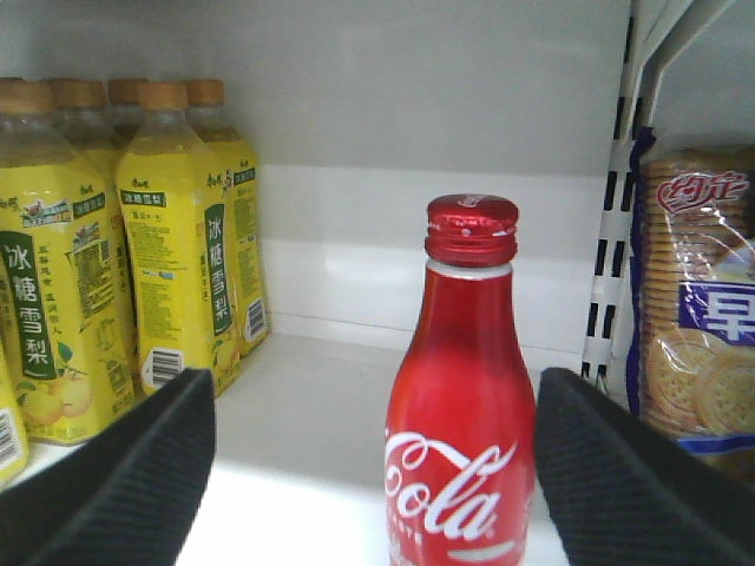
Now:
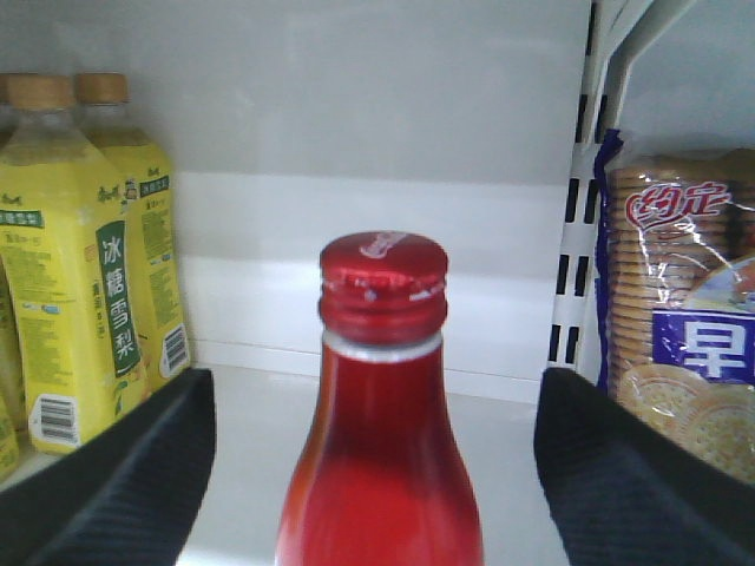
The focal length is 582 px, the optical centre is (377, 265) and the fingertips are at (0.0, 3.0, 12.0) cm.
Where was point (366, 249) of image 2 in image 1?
[462, 202]
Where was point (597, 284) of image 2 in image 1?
[632, 262]
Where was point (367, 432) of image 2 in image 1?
[458, 329]
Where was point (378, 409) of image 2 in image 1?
[467, 312]
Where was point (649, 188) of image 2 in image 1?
[677, 177]
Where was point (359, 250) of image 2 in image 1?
[457, 203]
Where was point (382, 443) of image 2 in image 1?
[470, 338]
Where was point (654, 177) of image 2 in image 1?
[682, 168]
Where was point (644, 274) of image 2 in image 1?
[673, 251]
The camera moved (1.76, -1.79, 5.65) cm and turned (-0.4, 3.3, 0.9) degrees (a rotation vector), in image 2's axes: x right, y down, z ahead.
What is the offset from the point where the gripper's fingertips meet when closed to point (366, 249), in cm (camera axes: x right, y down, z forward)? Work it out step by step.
Same point in image 1: (462, 202)
Lens distortion: small
With the camera's turn undone = (462, 202) rotated by (0.4, -3.3, -0.9) degrees = (427, 197)
Disparity in x = 427 - 366 = 61 px
Pixels from centre = 427 - 377 = 50 px
Depth = (focal length · move right - pixels from centre · move ahead) / disparity = (582 · 1.76 - 50 · 5.65) / 61 = (1024.32 - 282.5) / 61 = 741.82 / 61 = 12.2 cm
Right of the camera = (x - centre x) · depth / focal length = (366 - 377) · 12.2 / 582 = -0.2 cm
Down from the camera = (y - centre y) · depth / focal length = (249 - 265) · 12.2 / 582 = -0.3 cm
From the fingertips = (right, down, depth) - fingertips = (-0.2, -0.3, 12.2) - (0.0, 3.0, 12.0) = (-0.2, -3.3, 0.2) cm
Would closing now pinch that exact spot? no
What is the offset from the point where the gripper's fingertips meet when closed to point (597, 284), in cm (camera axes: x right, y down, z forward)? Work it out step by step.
Same point in image 1: (632, 262)
Lens distortion: small
With the camera's turn undone = (632, 262) rotated by (0.4, -3.3, -0.9) degrees = (593, 254)
Disparity in y = 254 - 284 = -30 px
Pixels from centre = 254 - 265 = -11 px
Depth = (focal length · move down - pixels from centre · move ahead) / disparity = (582 · (-1.79) - (-11) · 5.65) / (-30) = (-1041.78 - (-62.15)) / (-30) = -979.63 / (-30) = 32.7 cm
Right of the camera = (x - centre x) · depth / focal length = (597 - 377) · 32.7 / 582 = 12.4 cm
Down from the camera = (y - centre y) · depth / focal length = (284 - 265) · 32.7 / 582 = 1.1 cm
From the fingertips = (right, down, depth) - fingertips = (12.4, 1.1, 32.7) - (0.0, 3.0, 12.0) = (12.4, -1.9, 20.7) cm
Would closing now pinch that exact spot? no
